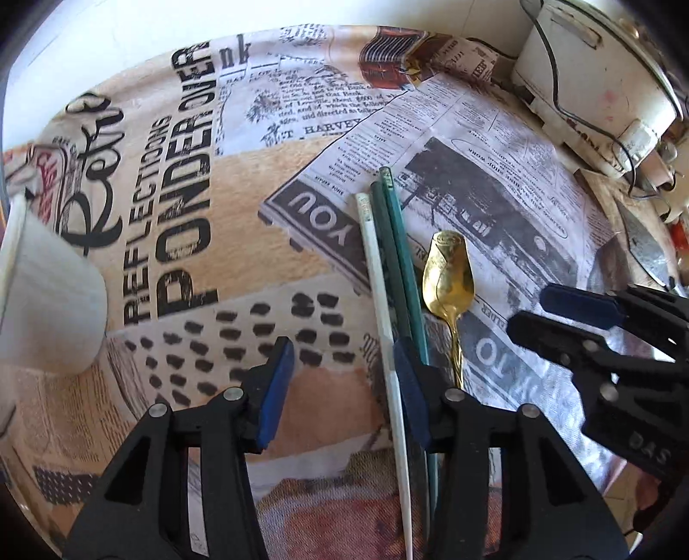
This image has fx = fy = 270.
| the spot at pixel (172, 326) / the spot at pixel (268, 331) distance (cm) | 5.8 |
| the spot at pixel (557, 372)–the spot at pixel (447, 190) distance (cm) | 15.3 |
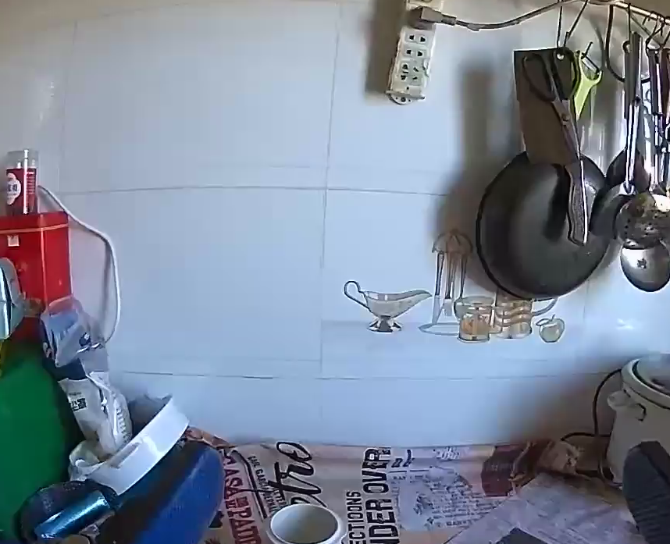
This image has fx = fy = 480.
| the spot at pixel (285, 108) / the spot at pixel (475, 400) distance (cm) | 56.1 |
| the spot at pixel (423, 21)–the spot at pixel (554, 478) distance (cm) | 77.6 |
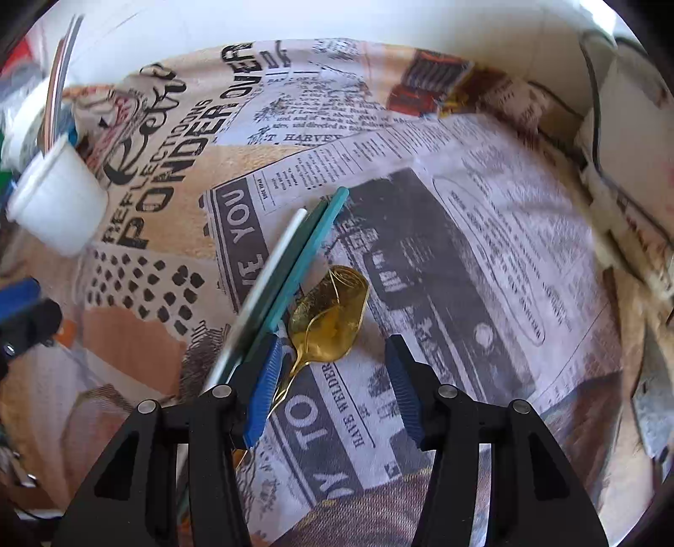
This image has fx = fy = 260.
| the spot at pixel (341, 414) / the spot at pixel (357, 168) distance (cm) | 15.5 |
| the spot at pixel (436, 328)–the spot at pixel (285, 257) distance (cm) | 9.0 |
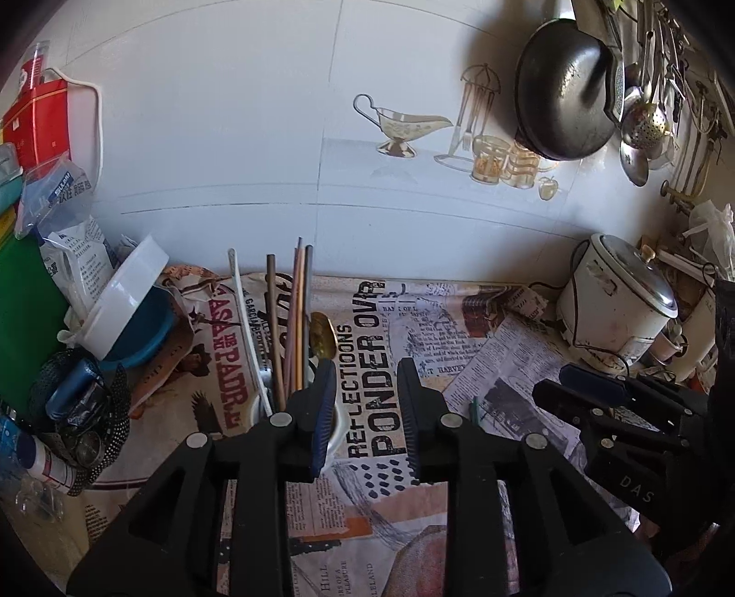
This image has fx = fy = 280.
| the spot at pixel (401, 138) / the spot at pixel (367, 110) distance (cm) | 5.9 |
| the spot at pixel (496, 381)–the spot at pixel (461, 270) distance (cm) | 20.8 |
